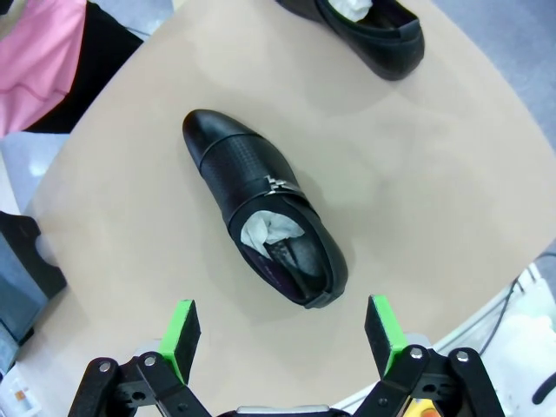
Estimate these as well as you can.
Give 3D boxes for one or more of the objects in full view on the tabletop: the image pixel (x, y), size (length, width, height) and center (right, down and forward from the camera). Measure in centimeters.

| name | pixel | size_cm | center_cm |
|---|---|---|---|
| black leather shoe | [265, 210] | [25.8, 8.0, 9.5] | [-2.1, -1.8, 33.4] |

